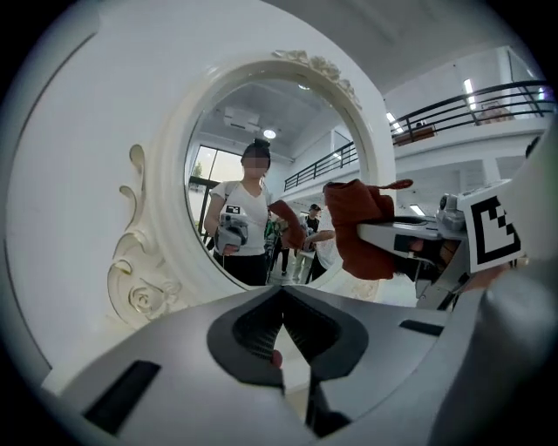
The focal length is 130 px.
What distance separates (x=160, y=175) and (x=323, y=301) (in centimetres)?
23.2

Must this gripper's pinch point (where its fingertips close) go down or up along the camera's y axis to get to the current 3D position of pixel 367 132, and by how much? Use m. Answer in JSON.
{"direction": "up", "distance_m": 0.318}

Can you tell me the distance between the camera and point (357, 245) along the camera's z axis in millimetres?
163

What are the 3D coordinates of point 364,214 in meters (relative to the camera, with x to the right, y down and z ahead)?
(0.103, -0.008, 0.148)

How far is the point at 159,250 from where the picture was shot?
0.14 m

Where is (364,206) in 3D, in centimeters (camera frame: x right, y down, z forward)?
(10.1, -1.8, 14.4)

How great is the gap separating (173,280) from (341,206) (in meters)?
0.26

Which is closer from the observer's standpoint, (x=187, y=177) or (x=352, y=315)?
(x=352, y=315)

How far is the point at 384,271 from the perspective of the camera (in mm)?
126

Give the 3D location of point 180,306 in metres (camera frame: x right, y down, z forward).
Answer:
(-0.157, 0.135, 0.157)

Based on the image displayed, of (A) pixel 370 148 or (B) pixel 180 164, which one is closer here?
(B) pixel 180 164

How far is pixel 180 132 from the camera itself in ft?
0.47

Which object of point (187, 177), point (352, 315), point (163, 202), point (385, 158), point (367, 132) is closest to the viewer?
point (352, 315)

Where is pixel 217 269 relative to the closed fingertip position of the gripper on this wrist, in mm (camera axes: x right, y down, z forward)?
(-112, 27, 88)

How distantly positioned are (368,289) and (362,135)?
1.510 ft

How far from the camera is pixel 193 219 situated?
190mm

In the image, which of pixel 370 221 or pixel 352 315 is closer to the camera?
pixel 352 315

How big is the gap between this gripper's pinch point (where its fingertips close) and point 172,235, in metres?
0.16

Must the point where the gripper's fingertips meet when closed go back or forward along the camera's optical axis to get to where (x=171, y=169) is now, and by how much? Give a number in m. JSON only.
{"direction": "forward", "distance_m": 0.034}

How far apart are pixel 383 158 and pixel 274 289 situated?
569 mm

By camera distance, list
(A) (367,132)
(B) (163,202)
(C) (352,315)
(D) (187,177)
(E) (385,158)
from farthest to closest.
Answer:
(E) (385,158) > (A) (367,132) > (D) (187,177) > (B) (163,202) > (C) (352,315)

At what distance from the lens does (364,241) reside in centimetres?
15.3

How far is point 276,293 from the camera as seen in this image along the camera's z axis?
0.10 m

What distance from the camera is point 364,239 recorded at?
5.91 inches

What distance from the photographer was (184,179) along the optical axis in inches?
6.65

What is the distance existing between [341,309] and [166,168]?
240 mm

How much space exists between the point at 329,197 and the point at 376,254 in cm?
9.5
